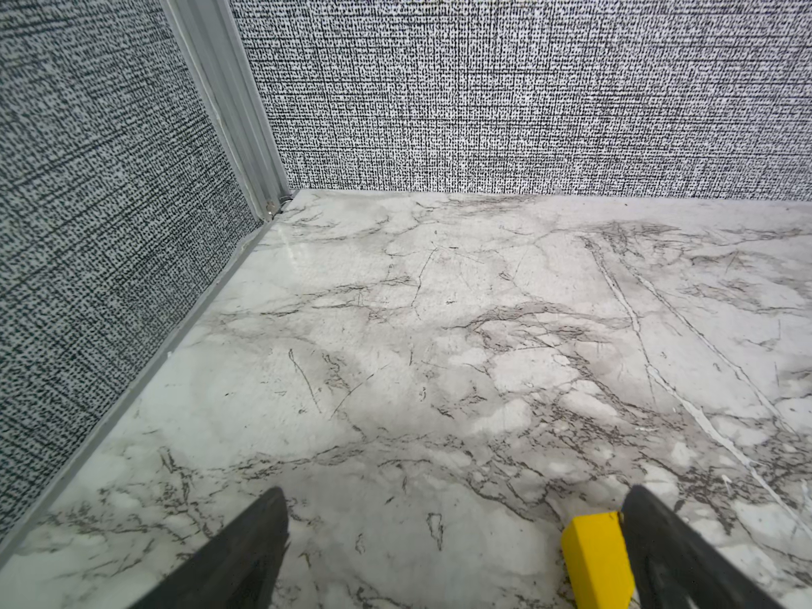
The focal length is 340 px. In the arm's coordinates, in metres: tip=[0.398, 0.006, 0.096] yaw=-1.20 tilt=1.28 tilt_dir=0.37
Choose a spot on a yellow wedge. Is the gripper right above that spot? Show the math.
Yellow wedge: pixel (596, 559)
Spot straight below the gripper: (450, 586)
Error right in the picture ~ 0.059 m
Error up in the picture ~ 0.003 m
Picture right, in the arm's axes = (cos(yaw), sin(yaw)) = (cos(-1.20), sin(-1.20)) = (0.362, -0.932)
Picture up, in the arm's axes = (-sin(yaw), cos(yaw)) = (0.932, 0.362)
Move = error right * picture right + error up * picture up = 0.059 * (0.362, -0.932) + 0.003 * (0.932, 0.362) = (0.024, -0.054) m
Target = tip + move = (0.398, 0.006) + (0.024, -0.054) = (0.422, -0.048) m
Distance to move = sqrt(0.024**2 + (-0.054)**2) = 0.059 m
Lined up (within 0.02 m)? 0.059 >= 0.02, so no
